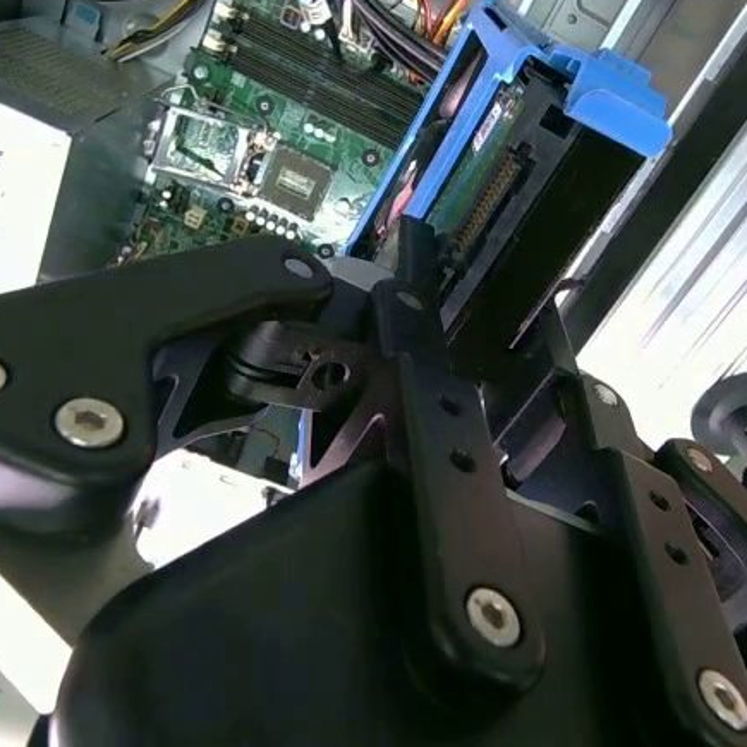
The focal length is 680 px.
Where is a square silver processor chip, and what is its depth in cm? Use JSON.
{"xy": [297, 181], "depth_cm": 45.4}
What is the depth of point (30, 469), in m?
0.062
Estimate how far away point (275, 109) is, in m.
0.433
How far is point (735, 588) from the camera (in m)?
0.100
